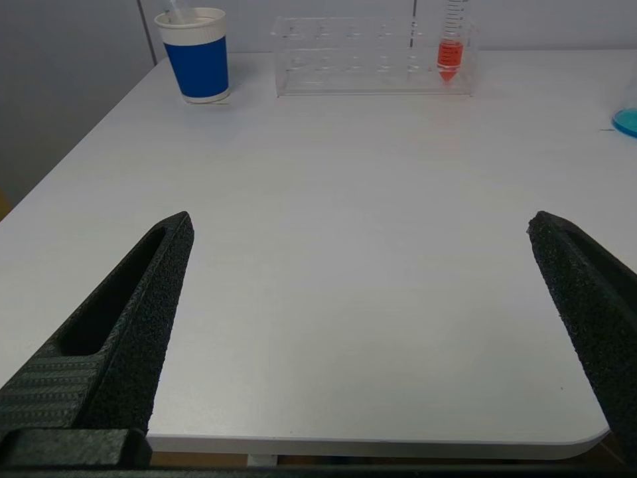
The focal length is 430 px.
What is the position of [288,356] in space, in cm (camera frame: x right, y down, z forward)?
(-1.7, 6.8, 24.7)

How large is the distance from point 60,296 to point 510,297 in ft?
0.977

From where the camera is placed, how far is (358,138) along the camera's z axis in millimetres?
436

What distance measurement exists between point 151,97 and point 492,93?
0.421 m

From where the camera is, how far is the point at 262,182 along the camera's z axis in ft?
1.258

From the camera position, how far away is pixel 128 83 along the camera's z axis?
2.468 ft

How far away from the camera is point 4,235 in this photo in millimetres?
345

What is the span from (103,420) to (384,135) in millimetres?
403

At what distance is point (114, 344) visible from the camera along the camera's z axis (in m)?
0.078

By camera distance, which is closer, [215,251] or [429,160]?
[215,251]

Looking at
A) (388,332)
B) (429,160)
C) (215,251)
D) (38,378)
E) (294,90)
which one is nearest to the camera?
(38,378)

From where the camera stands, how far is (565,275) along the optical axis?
100mm

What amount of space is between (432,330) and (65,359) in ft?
0.707

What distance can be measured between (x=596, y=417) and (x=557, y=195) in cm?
19.8

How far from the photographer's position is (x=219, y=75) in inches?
20.35

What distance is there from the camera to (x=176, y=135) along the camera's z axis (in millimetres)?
458

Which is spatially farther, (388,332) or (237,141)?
(237,141)

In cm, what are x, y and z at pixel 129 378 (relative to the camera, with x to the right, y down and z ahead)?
(-3.6, 2.7, 8.2)

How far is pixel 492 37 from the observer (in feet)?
2.105

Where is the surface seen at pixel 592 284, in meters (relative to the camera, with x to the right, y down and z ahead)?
(0.058, 0.010, 0.089)

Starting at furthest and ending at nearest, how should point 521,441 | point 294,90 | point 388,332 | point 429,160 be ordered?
point 294,90 > point 429,160 > point 388,332 > point 521,441

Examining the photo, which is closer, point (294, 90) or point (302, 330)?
point (302, 330)

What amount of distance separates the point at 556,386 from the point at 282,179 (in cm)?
26.2
